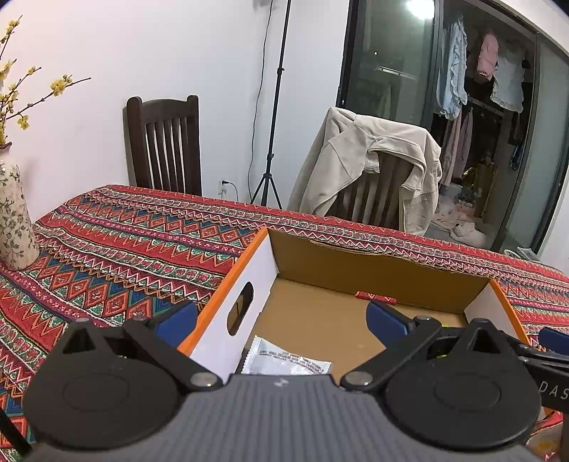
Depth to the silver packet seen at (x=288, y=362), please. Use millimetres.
approximately 211 millimetres
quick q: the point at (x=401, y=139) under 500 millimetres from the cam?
no
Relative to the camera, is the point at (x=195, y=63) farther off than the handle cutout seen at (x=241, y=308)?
yes
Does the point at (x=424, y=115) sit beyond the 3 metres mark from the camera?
no
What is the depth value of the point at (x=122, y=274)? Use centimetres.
approximately 31 centimetres
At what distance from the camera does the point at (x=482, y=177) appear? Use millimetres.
approximately 2918 millimetres
